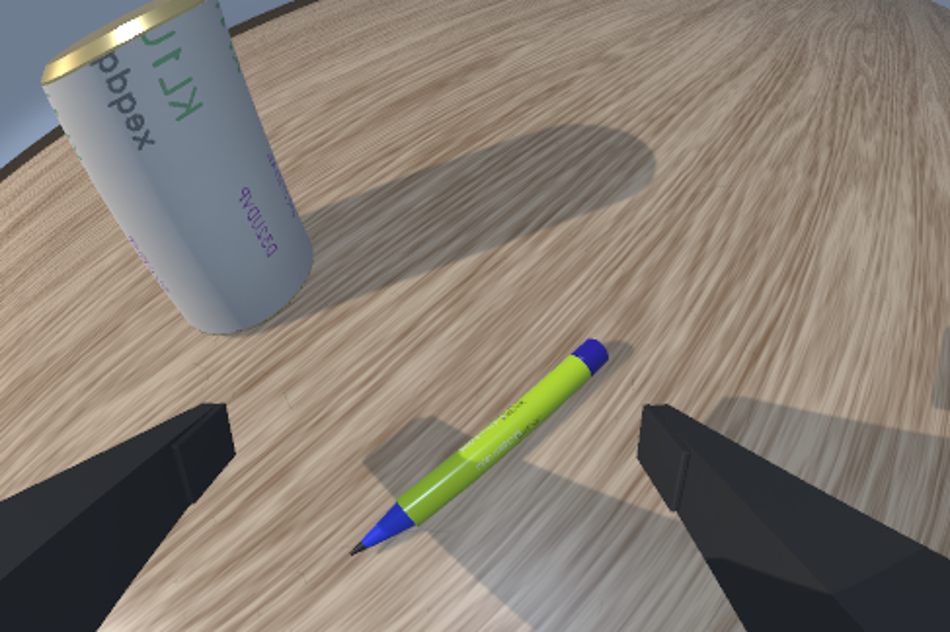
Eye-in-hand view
Q1. How far does the pen sit from the gripper fingertips? Answer in a sentence.
A1. Distance is 21 mm.

Q2. What two moves in the plane at right angles to the fingers would put the TCP in line with the can? Answer in a sentence.
A2. Go 75 mm to the left and 71 mm up.

Q3. Would the gripper still be short of pixel <582, 182> after advancing 200 mm in the direction it points? Return a boolean.
A3. False

Q4. how far till the fingertips are even with the can
Answer in a sentence.
A4. It's 24 mm.

Q5. Report pixel <582, 182>'s offset above or below the gripper's aim line in the gripper frame. Answer in a sentence.
A5. Move 65 mm up.

